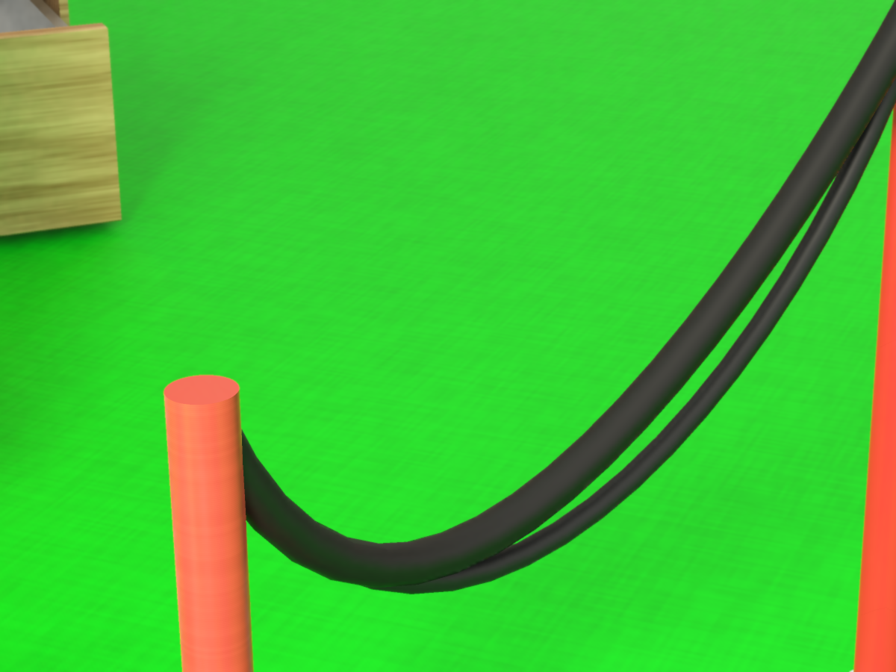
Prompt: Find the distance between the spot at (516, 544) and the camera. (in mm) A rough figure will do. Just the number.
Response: 593

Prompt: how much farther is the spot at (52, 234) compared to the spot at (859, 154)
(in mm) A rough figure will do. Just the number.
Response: 644

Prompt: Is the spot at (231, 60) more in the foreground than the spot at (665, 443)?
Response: No

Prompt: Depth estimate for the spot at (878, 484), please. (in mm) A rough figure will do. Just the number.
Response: 694

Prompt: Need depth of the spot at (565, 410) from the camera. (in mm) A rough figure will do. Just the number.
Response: 1027

